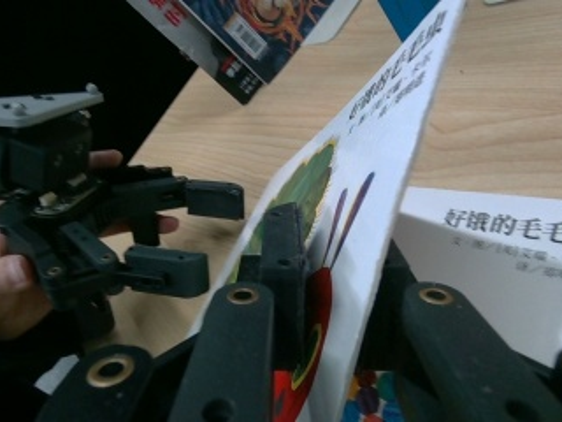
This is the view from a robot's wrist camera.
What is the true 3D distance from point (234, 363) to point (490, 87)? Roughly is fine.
Just about 20 cm.
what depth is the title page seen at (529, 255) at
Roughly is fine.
Looks like 14 cm.
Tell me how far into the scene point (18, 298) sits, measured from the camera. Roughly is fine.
Somewhere near 24 cm.
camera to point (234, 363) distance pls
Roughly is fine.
Estimated at 6 cm.
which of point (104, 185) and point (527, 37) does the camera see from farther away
I think point (104, 185).
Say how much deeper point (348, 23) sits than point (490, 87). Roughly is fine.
14 cm, approximately.
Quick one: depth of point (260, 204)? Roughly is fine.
It's roughly 27 cm from the lens.
